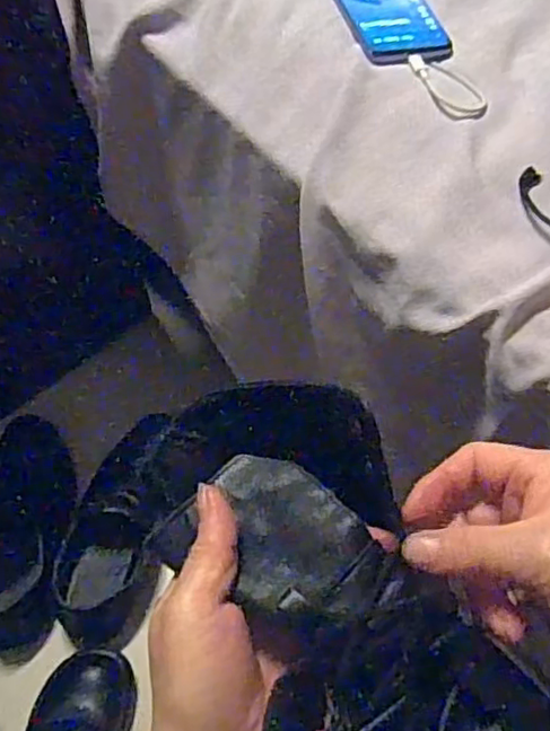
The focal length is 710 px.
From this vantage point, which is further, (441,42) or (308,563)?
(441,42)

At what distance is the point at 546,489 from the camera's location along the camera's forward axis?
0.905 feet

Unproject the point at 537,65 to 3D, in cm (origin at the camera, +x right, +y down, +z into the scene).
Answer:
(19.8, -22.6, 53.2)

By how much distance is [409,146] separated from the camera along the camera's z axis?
509mm

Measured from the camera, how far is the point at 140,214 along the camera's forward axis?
0.741 metres

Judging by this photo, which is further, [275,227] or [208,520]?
[275,227]

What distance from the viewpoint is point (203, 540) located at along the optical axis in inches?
12.13

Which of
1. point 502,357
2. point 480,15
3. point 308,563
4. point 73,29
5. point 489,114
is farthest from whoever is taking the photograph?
point 73,29

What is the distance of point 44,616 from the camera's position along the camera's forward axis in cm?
79.5

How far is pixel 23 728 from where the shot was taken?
0.737 metres

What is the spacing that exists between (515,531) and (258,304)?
0.432 meters

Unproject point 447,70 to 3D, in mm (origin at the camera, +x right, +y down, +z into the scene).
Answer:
(132, -225, 541)

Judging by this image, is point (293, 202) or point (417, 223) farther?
point (293, 202)

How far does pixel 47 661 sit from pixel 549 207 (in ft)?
2.243

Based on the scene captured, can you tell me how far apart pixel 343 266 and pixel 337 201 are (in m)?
0.053

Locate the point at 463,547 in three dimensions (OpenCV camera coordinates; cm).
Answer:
(7.4, 7.1, 27.4)

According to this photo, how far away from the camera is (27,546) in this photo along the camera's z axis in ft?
2.621

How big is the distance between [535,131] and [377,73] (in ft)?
0.408

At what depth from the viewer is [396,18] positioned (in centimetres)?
56.3

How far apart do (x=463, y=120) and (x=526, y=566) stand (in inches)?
14.07

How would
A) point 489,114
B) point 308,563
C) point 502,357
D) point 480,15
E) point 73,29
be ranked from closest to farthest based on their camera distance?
point 308,563, point 502,357, point 489,114, point 480,15, point 73,29

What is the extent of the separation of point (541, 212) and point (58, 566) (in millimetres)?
629

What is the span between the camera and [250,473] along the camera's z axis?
339 millimetres
